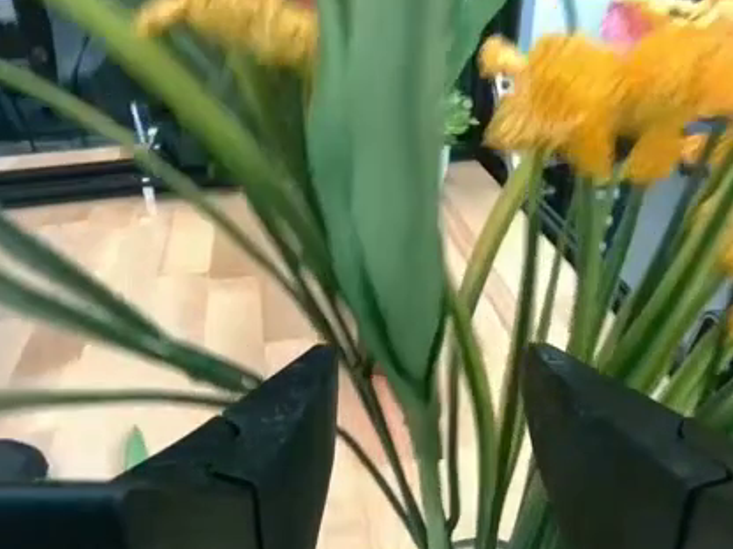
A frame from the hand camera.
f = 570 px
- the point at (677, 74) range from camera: 8.3 cm
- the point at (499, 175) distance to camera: 69.6 cm
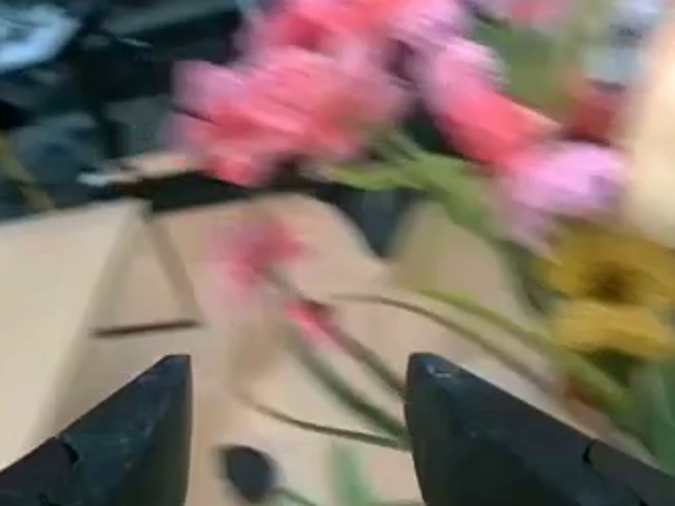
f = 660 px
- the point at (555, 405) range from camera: 48.9 cm
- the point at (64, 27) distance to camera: 197.3 cm
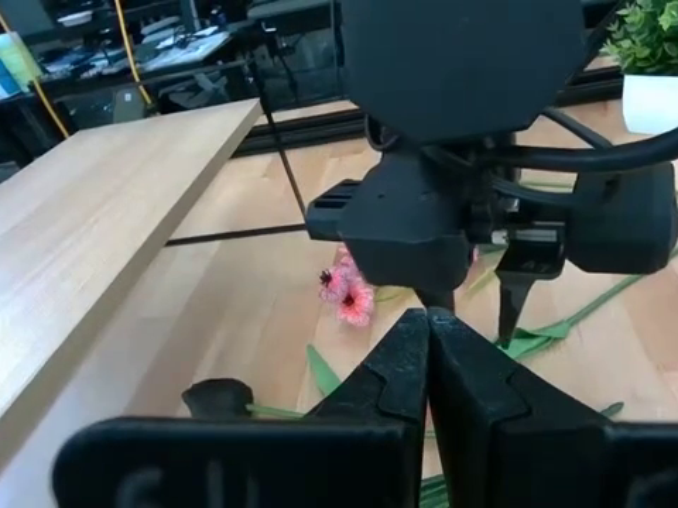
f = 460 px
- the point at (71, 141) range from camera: 44.7 cm
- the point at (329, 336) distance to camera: 36.6 cm
